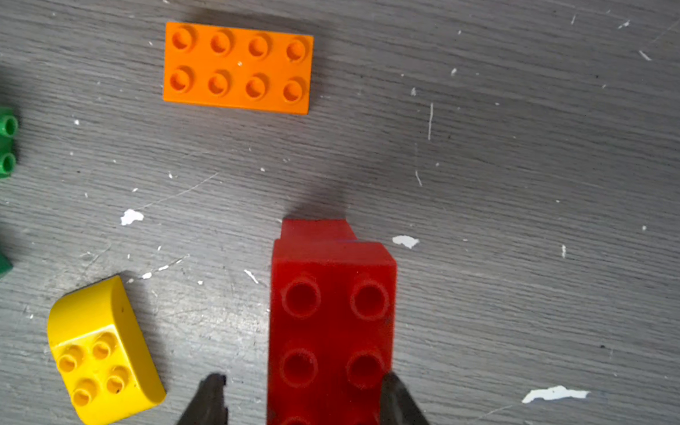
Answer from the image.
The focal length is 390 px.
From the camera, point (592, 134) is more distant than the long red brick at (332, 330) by 9.9cm.
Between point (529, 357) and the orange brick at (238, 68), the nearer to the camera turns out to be the orange brick at (238, 68).
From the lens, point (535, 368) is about 21.2cm away.
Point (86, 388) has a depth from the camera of 17.2cm.
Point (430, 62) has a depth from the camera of 18.0cm.
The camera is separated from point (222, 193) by 18.3cm.
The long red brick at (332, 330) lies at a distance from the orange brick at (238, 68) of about 10.9cm.
